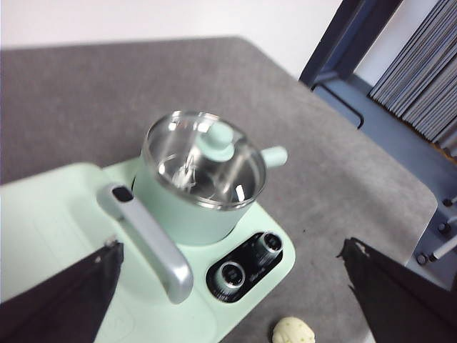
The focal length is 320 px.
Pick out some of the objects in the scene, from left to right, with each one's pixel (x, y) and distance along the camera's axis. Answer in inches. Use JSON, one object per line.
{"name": "mint green toy stove", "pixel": [51, 220], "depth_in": 12.9}
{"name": "mint green toy pot", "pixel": [142, 198], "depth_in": 15.3}

